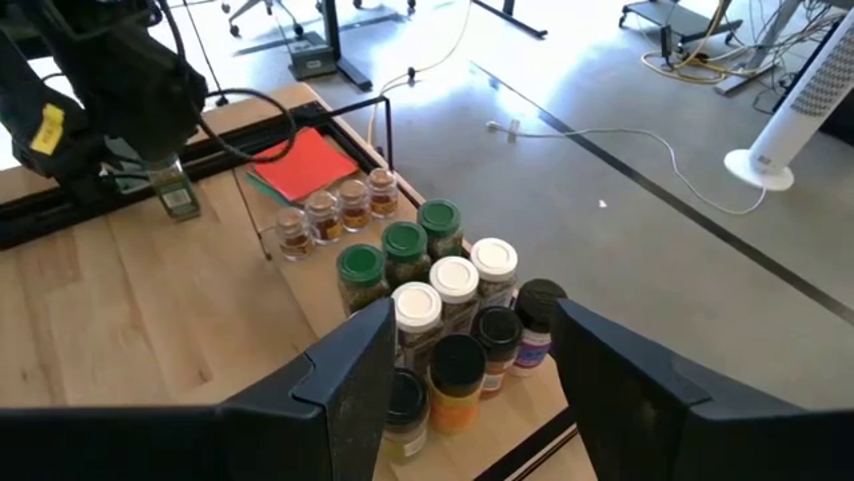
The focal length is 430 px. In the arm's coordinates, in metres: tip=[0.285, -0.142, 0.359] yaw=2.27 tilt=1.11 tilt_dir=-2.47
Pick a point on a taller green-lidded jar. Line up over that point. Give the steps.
Taller green-lidded jar: at (441, 219)
Going straight down, the gripper lands: below the image
Offset right in the image ≈ 0.006 m
Offset up in the image ≈ 0.254 m
Image right, in the arm's axes = (cos(yaw), sin(yaw)) = (cos(2.27), sin(2.27)) = (-0.644, 0.765)
Image up, in the arm's axes = (-sin(yaw), cos(yaw)) = (-0.765, -0.644)
Move = offset right × image right + offset up × image up = 0.006 × (-0.644, 0.765) + 0.254 × (-0.765, -0.644) = (-0.198, -0.159) m
New position = tip + move = (0.285, -0.142) + (-0.198, -0.159) = (0.087, -0.301) m
Length of the move = √((-0.198)² + (-0.159)²) = 0.254 m
Lined up before the move (within 0.02 m)? 0.254 ≥ 0.02, so no
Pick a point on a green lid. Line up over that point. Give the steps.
Green lid: at (404, 235)
Going straight down, the gripper lands: below the image
Offset right in the image ≈ -0.030 m
Offset up in the image ≈ 0.230 m
Image right, in the arm's axes = (cos(yaw), sin(yaw)) = (cos(2.27), sin(2.27)) = (-0.644, 0.765)
Image up, in the arm's axes = (-sin(yaw), cos(yaw)) = (-0.765, -0.644)
Move = offset right × image right + offset up × image up = -0.030 × (-0.644, 0.765) + 0.230 × (-0.765, -0.644) = (-0.157, -0.171) m
New position = tip + move = (0.285, -0.142) + (-0.157, -0.171) = (0.128, -0.313) m
Length of the move = √((-0.157)² + (-0.171)²) = 0.232 m
Lined up before the move (within 0.02 m)? 0.232 ≥ 0.02, so no
